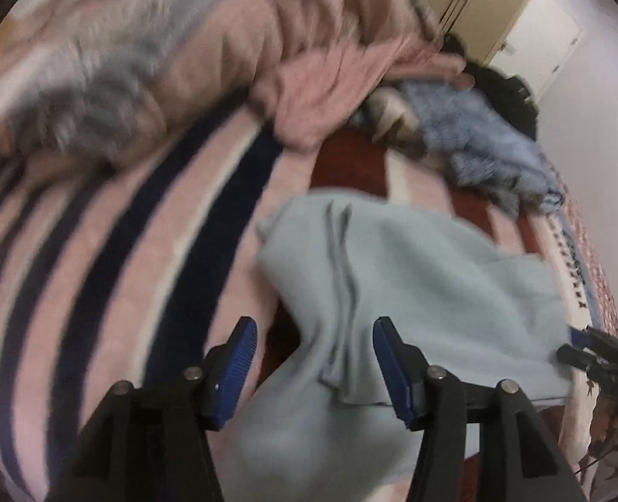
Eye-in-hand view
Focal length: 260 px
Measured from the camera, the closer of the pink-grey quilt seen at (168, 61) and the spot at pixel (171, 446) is the spot at pixel (171, 446).
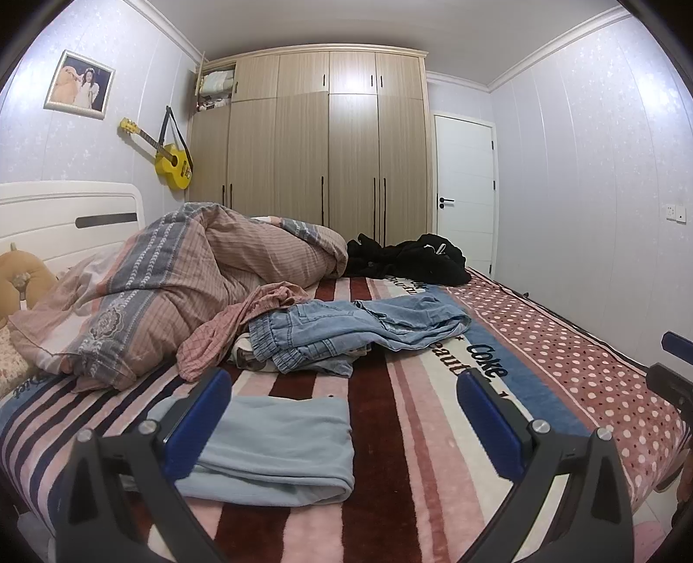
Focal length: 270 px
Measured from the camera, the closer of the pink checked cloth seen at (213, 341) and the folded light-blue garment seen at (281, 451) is the folded light-blue garment.
